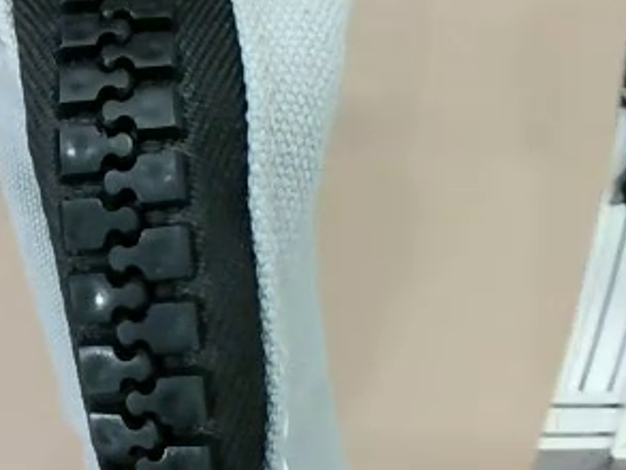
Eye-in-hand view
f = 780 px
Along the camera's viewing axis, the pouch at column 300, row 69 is 9.3 cm out.
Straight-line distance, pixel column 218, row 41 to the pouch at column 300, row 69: 1.4 cm.
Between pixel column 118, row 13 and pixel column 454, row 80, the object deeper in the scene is pixel column 454, row 80.
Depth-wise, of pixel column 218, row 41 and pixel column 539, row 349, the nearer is pixel column 218, row 41.
